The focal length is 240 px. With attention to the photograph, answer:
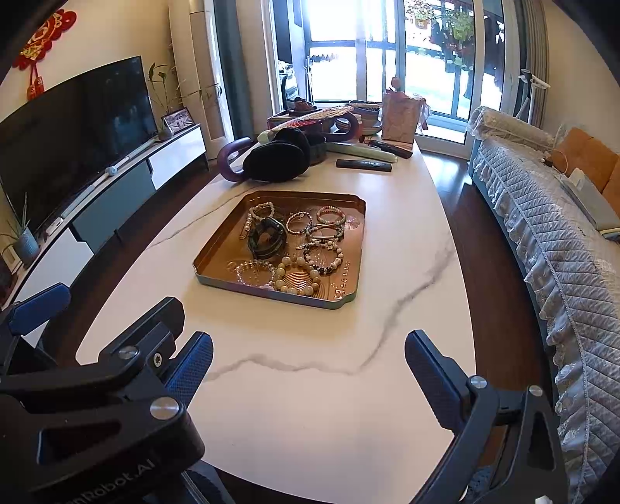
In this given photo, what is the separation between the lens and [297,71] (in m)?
2.300

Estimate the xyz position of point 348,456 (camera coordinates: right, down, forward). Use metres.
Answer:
(0.039, 0.191, 0.176)

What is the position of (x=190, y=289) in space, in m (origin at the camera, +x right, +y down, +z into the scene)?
(-0.185, 0.040, 0.339)

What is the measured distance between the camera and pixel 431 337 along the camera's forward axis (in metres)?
0.261

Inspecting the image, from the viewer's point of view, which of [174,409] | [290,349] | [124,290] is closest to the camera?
[174,409]

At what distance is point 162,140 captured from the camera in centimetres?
120.7

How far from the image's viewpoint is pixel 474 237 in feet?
3.188

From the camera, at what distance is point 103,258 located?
1.030 m

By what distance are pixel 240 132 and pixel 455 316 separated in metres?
2.287

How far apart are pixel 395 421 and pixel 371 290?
0.177 meters

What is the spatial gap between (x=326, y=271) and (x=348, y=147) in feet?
1.580

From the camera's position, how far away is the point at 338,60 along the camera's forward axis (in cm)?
249.7

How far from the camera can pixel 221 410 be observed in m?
0.215

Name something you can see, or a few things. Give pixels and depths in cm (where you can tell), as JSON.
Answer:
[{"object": "remote", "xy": [364, 165], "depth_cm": 58.5}, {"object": "white marble coffee table", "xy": [310, 388], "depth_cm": 23.3}, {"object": "copper-coloured square tray", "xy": [217, 248], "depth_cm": 39.8}, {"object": "black pouch", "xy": [277, 158], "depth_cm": 48.1}, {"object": "large pearl-bead bracelet", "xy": [296, 274]}]

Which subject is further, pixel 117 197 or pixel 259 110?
pixel 259 110

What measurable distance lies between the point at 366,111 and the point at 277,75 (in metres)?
1.644

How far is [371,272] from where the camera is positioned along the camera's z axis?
341 mm

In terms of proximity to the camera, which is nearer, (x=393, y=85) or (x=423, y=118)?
(x=393, y=85)
